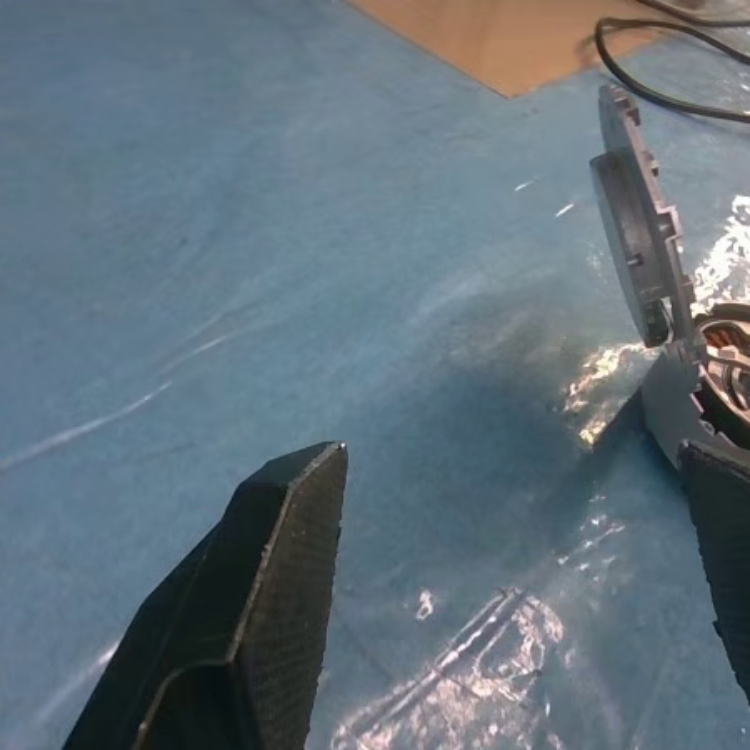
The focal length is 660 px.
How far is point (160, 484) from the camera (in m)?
0.18
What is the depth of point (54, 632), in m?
0.15
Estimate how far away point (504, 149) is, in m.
0.37
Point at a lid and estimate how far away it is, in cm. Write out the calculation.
Location: (644, 232)
Opposite edges: (606, 88), (671, 338)
Size in pixels = sqrt((671 - 606)^2 + (338 - 88)^2) = 258 px
True size: about 7.1 cm
Depth = focal length * true size / size in pixels = 660 * 7.1 / 258 = 18.2 cm
